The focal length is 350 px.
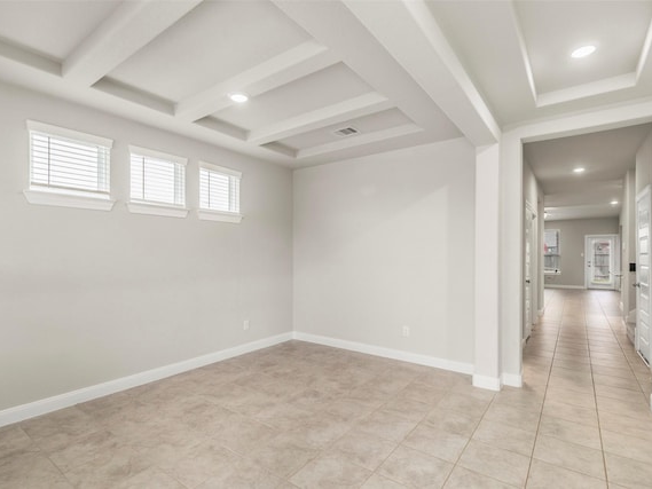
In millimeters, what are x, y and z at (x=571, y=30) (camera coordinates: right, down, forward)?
(1576, -1378, 2253)

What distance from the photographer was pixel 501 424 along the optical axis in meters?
2.77

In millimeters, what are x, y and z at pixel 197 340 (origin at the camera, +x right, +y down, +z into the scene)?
(-1527, 1144, 4136)

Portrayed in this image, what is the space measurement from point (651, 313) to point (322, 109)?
4.11 meters

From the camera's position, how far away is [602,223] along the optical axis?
1327 cm

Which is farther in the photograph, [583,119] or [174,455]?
[583,119]

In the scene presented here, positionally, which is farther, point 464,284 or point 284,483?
point 464,284

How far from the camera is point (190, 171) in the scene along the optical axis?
162 inches

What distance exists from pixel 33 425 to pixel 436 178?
14.7 feet

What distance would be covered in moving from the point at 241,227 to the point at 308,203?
1.18m

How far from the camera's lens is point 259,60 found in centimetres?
260

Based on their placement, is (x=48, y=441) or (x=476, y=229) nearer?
(x=48, y=441)

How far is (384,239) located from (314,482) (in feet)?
10.0

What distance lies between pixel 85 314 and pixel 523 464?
12.0ft

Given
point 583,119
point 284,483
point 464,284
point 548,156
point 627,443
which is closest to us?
point 284,483

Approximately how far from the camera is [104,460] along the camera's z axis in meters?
2.28

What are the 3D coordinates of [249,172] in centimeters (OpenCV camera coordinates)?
(-107, -100, 483)

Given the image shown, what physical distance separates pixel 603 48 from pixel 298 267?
421 centimetres

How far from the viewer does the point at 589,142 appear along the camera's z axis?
4499 mm

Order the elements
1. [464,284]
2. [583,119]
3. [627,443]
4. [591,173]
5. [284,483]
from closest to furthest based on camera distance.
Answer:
[284,483]
[627,443]
[583,119]
[464,284]
[591,173]

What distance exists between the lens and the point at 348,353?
471 centimetres

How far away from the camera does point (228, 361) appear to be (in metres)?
4.34

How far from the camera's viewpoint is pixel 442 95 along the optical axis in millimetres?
2442
